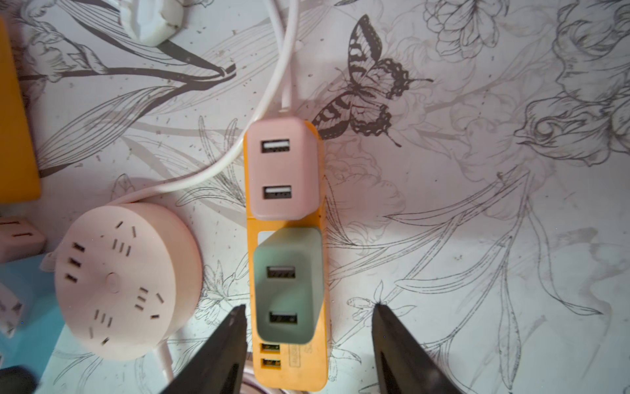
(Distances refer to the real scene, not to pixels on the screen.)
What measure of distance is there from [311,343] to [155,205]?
157mm

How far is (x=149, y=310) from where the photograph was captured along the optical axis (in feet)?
0.519

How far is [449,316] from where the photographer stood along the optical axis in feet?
0.499

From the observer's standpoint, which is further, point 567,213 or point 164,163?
point 164,163

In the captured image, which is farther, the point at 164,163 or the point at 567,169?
the point at 164,163

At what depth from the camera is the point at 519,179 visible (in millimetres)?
143

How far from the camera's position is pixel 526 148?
0.464 ft

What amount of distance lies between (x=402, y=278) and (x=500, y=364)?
0.263ft

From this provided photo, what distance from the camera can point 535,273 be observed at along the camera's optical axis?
143mm

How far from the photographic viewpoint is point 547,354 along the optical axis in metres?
0.143

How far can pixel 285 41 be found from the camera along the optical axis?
0.500 feet

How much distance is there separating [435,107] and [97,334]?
290 millimetres

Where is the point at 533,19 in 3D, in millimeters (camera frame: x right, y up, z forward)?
(141, 102, 139)

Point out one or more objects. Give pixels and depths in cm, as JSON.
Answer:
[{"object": "green plug", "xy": [287, 286], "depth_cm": 9.3}, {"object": "pink plug", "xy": [284, 169], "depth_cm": 9.2}]

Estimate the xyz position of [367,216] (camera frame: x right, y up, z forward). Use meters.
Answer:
(0.042, -0.016, 0.160)

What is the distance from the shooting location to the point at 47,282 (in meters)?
0.185

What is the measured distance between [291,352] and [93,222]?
170 millimetres
